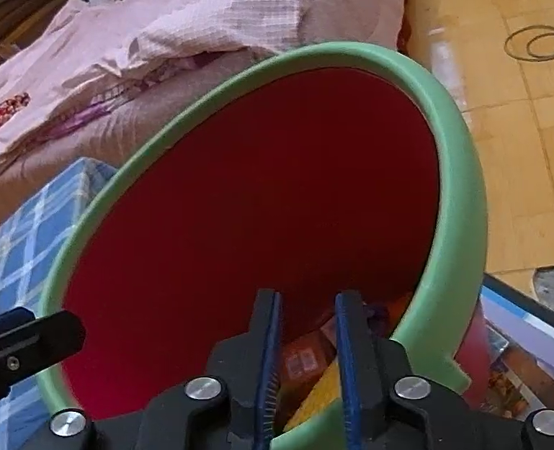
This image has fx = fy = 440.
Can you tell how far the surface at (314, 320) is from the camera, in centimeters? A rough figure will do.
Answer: ~39cm.
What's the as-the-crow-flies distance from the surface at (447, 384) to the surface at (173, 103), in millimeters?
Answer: ~772mm.
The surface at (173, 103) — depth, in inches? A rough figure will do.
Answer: ~32in.
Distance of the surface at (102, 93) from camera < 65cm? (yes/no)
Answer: No.
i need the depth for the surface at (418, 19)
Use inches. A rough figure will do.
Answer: ~60in.
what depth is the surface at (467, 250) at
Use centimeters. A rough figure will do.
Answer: ~14cm.
